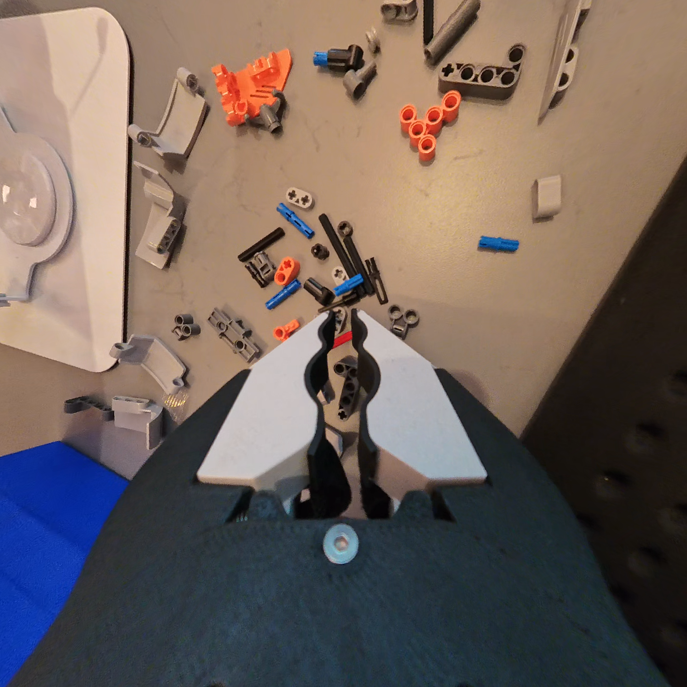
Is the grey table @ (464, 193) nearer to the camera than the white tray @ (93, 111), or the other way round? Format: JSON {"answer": "grey table"}
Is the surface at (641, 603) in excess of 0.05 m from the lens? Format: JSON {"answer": true}
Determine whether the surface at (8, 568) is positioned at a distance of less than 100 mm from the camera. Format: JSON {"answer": false}
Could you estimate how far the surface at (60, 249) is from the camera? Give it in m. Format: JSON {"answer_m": 0.202}
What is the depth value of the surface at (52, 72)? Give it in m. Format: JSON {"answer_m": 0.186}
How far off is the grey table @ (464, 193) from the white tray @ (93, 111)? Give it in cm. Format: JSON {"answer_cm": 23.2}
